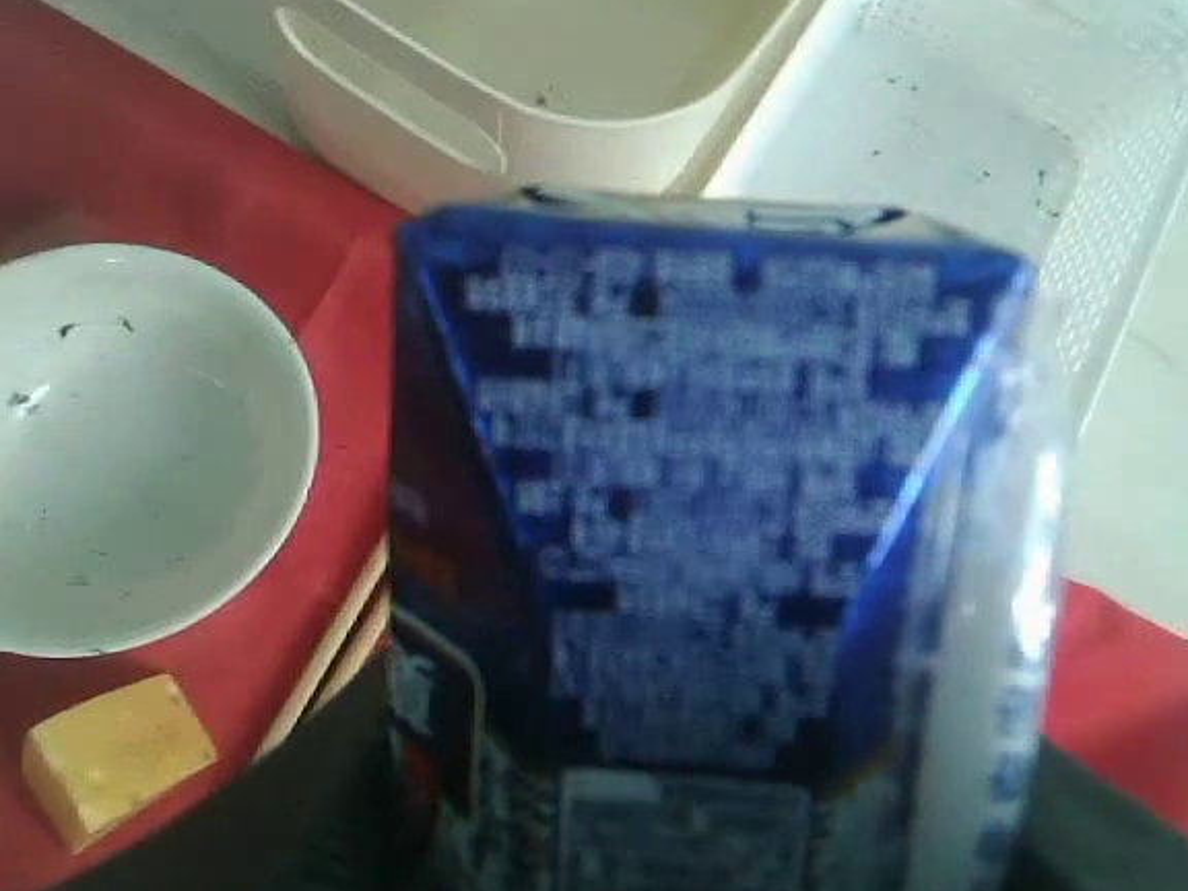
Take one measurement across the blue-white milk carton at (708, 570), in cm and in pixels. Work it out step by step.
True span ≈ 4.8 cm
Endpoints: (392, 570), (1057, 570)
Span in the image = 1057 - 392 = 665 px
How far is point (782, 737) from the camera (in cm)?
6.9
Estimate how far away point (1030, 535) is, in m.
0.07
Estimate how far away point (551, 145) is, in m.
0.29
